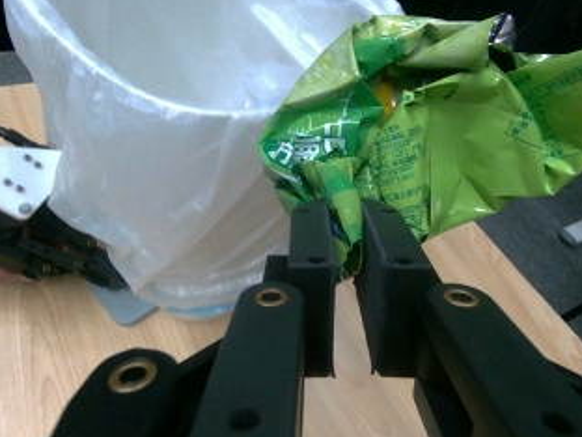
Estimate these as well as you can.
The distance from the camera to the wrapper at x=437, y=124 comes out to 12.4 cm.
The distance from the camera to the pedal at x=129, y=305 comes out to 34.8 cm.
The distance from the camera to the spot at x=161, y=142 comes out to 17.3 cm.
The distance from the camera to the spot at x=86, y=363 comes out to 32.3 cm.
